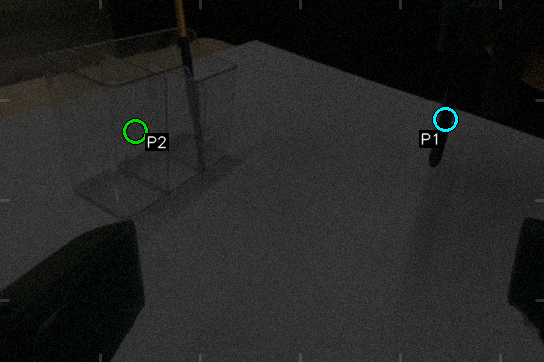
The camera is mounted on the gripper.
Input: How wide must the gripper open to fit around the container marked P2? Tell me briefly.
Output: 13.2 centimetres
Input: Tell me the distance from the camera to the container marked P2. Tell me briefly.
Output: Around 24.0 centimetres.
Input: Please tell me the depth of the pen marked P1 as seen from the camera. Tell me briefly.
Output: Close to 22.7 centimetres.
